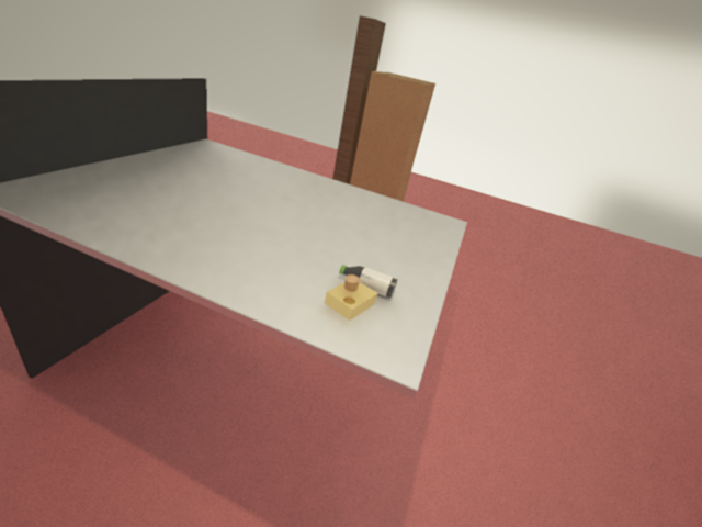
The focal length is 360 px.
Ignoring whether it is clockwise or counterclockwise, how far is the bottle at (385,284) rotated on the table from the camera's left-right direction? approx. 21°
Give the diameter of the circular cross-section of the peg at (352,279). approx. 3.9cm
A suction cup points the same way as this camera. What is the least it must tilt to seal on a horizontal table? approx. 59°
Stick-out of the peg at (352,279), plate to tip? approx. 2.8cm
